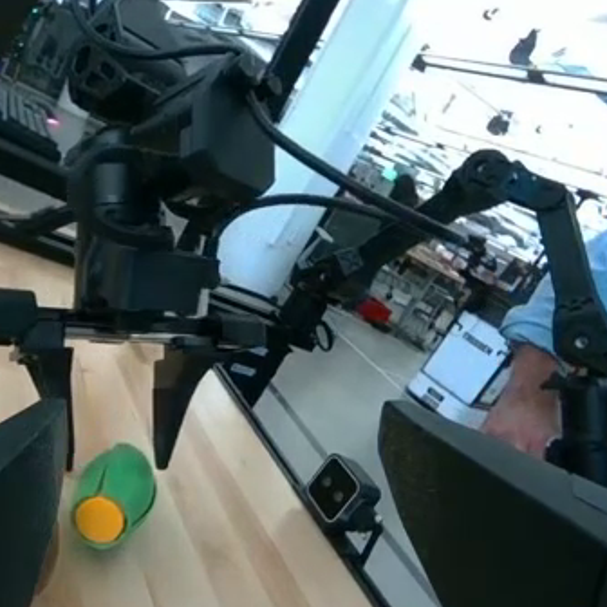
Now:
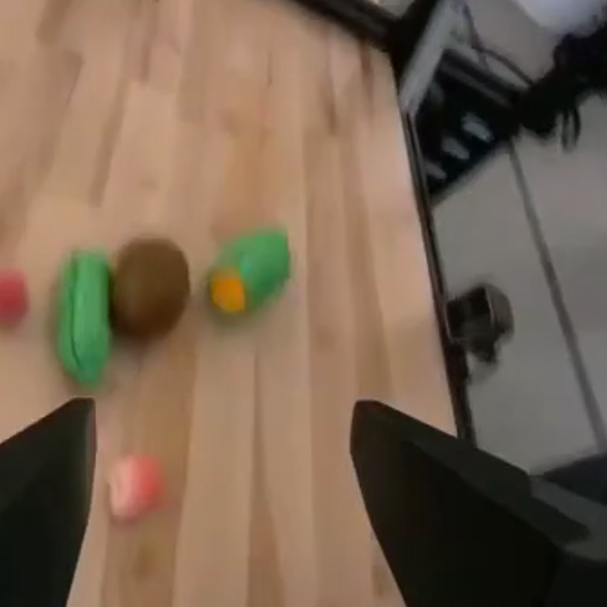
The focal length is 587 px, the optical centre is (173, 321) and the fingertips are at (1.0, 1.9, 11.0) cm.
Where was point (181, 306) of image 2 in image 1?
[53, 553]
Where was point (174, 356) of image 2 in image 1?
out of view
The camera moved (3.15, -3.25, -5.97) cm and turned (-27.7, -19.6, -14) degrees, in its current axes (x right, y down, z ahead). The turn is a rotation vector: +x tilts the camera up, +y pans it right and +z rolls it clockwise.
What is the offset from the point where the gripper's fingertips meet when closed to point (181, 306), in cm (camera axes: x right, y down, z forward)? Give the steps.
Same point in image 1: (53, 553)
Lens distortion: small
With the camera's turn undone = (53, 553) rotated by (27.7, 19.6, 14) degrees = (244, 248)
Shift in x = 244 - 181 = 63 px
Pixels from centre = 244 - 173 = 71 px
Depth = (focal length × move right - pixels from centre × move ahead) / shift = (587 × 3.15 - 71 × (-5.97)) / 63 = (1849.05 - (-423.87)) / 63 = 2272.92 / 63 = 36.1 cm
Right of the camera = (x - centre x) × depth / focal length = (181 - 173) × 36.1 / 587 = 0.5 cm
Down from the camera = (y - centre y) × depth / focal length = (306 - 321) × 36.1 / 587 = -0.9 cm
Offset = (right, down, depth) - fingertips = (0.5, -0.9, 36.1) - (1.0, 1.9, 11.0) = (-0.5, -2.8, 25.1) cm
Would closing now pinch that exact spot? no
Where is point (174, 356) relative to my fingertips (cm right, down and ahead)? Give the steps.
Same point in image 1: out of view, so can't triangulate
Depth ≈ 36.6 cm
Right of the camera = (x - centre x) × depth / focal length = (174 - 173) × 36.6 / 587 = 0.1 cm
Down from the camera = (y - centre y) × depth / focal length = (356 - 321) × 36.6 / 587 = 2.2 cm
Offset = (right, down, depth) - fingertips = (0.1, 2.2, 36.6) - (1.0, 1.9, 11.0) = (-0.9, 0.3, 25.6) cm
Would closing now pinch that exact spot? no
